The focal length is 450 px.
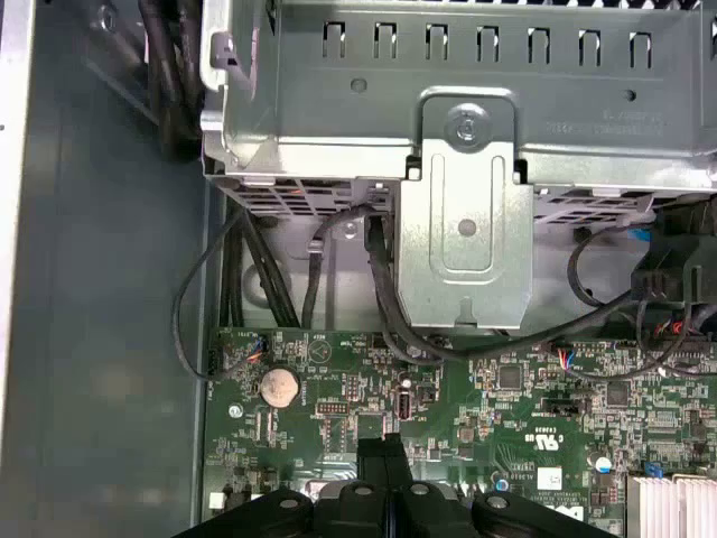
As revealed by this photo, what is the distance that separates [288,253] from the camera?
0.234m

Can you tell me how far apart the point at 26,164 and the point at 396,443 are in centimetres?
12.7

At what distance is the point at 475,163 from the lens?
0.469 feet

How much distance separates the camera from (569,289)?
0.803 feet

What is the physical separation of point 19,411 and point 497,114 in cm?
15.8

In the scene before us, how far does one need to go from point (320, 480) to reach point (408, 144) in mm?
175

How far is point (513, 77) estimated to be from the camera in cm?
14.8

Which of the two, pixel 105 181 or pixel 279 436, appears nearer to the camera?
pixel 105 181

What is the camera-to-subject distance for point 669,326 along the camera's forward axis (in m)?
0.230

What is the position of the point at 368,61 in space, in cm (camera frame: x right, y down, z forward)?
(0.4, -7.1, 14.7)

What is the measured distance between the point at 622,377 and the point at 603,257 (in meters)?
0.064

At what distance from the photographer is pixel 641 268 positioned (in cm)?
19.5

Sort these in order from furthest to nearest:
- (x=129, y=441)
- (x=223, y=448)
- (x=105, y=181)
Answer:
(x=223, y=448) > (x=129, y=441) > (x=105, y=181)

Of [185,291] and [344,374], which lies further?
[344,374]

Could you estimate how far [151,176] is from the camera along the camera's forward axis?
16.8cm

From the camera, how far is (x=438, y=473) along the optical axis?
9.05 inches

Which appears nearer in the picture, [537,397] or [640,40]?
[640,40]

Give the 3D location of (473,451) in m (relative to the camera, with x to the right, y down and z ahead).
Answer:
(0.061, 0.093, 0.231)

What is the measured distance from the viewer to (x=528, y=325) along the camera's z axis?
24.6 cm

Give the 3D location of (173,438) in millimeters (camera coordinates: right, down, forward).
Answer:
(-84, 76, 203)

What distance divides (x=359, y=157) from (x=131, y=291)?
9.3 cm

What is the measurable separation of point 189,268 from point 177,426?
7.5 centimetres

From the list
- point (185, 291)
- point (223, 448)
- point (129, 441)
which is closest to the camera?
point (129, 441)
